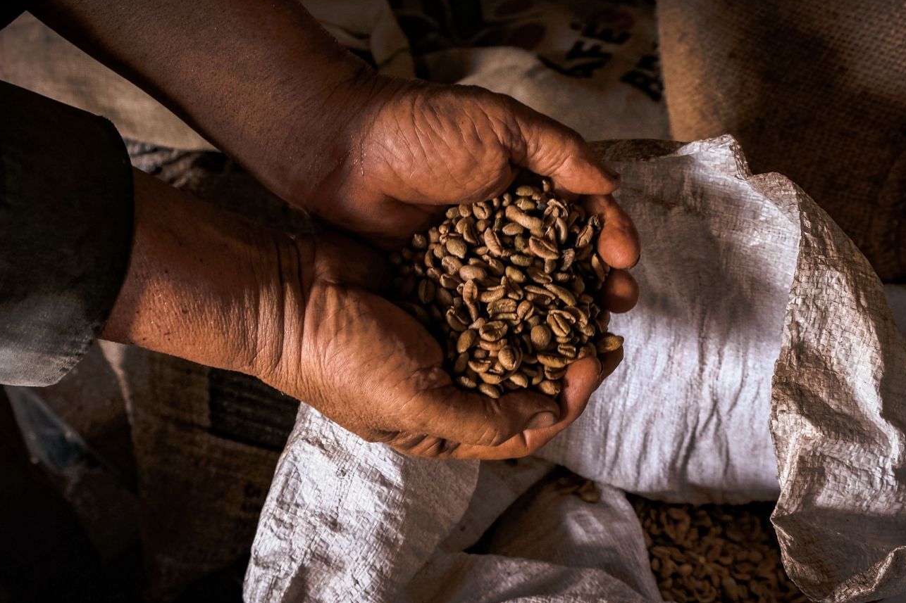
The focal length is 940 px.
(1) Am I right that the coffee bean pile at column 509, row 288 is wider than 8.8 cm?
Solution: Yes.
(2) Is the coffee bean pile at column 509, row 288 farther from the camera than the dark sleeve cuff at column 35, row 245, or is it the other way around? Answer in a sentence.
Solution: The coffee bean pile is further away.
